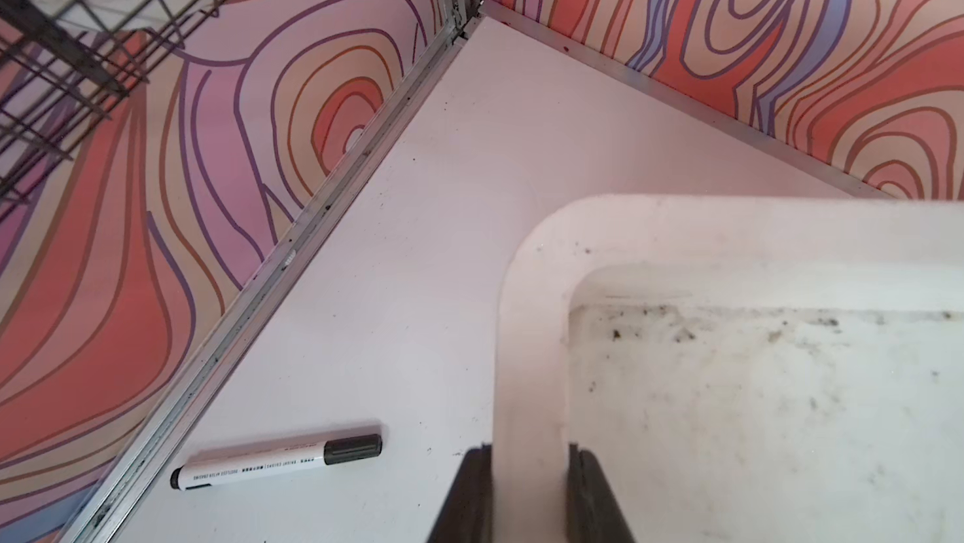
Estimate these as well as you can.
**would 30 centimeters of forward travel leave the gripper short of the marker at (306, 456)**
no

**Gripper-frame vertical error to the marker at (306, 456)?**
19.0 centimeters down

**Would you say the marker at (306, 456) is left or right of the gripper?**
left

